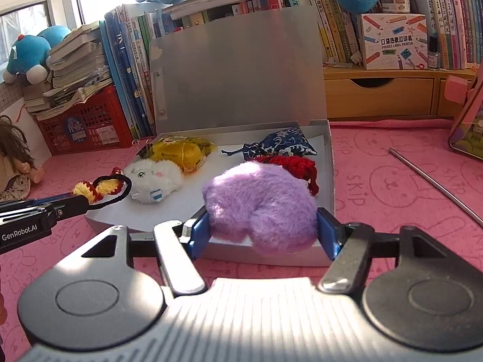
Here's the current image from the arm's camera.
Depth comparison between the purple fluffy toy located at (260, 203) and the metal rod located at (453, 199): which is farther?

the metal rod

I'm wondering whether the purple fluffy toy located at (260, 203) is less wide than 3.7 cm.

no

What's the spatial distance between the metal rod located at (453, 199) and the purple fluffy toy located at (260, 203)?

24.2 cm

